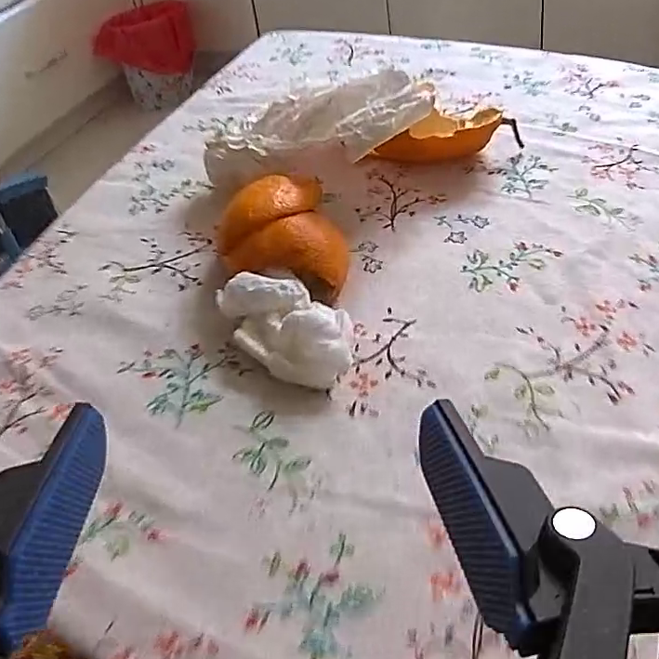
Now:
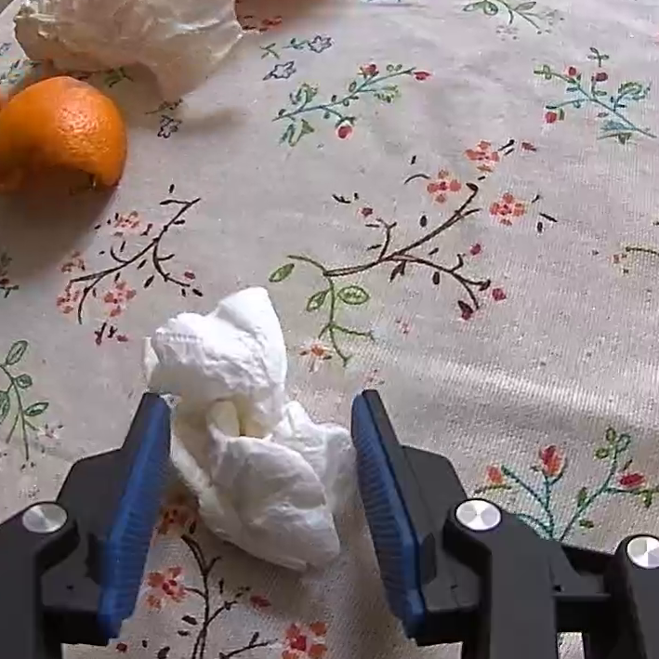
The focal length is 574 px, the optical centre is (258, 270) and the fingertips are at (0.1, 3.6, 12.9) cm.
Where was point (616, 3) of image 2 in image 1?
out of view
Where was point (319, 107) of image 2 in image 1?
[492, 267]
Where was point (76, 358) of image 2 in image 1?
[333, 426]
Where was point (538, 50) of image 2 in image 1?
[629, 243]
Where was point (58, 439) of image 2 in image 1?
[326, 487]
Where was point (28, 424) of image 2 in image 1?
[292, 476]
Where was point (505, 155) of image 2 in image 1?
[620, 309]
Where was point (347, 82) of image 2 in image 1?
[507, 252]
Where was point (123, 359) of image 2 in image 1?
[378, 428]
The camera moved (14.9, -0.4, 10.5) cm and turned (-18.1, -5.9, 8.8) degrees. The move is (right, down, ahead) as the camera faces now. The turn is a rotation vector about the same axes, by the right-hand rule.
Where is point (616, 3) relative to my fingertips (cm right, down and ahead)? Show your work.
In image 1: out of view, so can't triangulate
Estimated depth ≈ 15.4 cm
Right of the camera ≈ 12.4 cm
Down from the camera ≈ -9.2 cm
Offset = (right, down, depth) - fingertips = (12.4, -9.2, 15.4) - (0.1, 3.6, 12.9) = (12.3, -12.8, 2.5) cm
Is that point where the fingertips would close? no
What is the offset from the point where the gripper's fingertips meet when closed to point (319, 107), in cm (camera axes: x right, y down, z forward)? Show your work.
In image 1: (492, 267)
Lens distortion: too large to triangulate
Estimated depth ≈ 17.4 cm
Right of the camera ≈ 1.9 cm
Down from the camera ≈ -5.1 cm
Offset = (right, down, depth) - fingertips = (1.9, -5.1, 17.4) - (0.1, 3.6, 12.9) = (1.8, -8.7, 4.5) cm
Is that point where the fingertips would close? no
